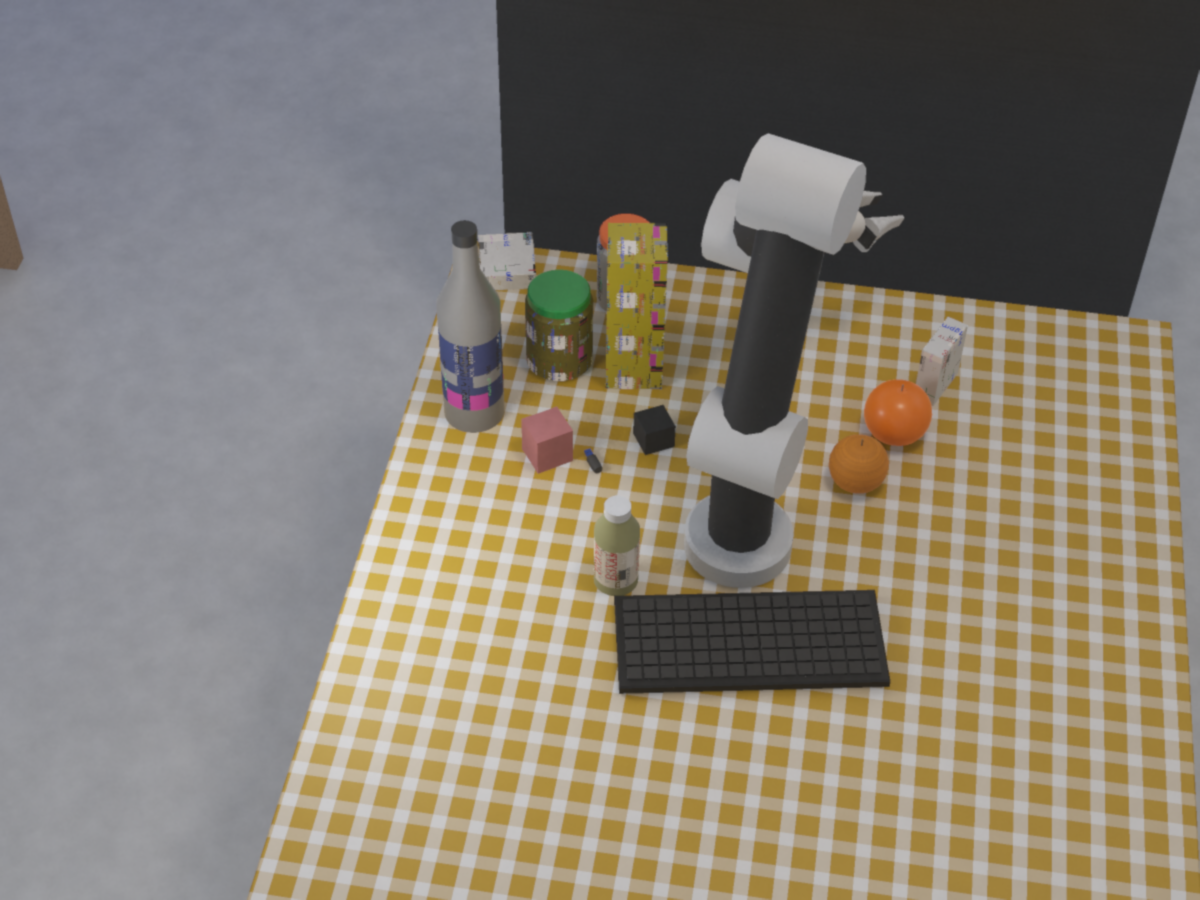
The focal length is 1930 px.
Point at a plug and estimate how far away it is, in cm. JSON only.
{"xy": [593, 461], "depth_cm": 235.2}
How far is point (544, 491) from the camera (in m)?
2.335
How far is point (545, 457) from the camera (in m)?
2.340
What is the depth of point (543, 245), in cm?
306.6
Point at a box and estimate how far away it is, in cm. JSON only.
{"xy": [636, 305], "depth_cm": 234.6}
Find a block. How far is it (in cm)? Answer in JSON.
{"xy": [654, 429], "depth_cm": 235.2}
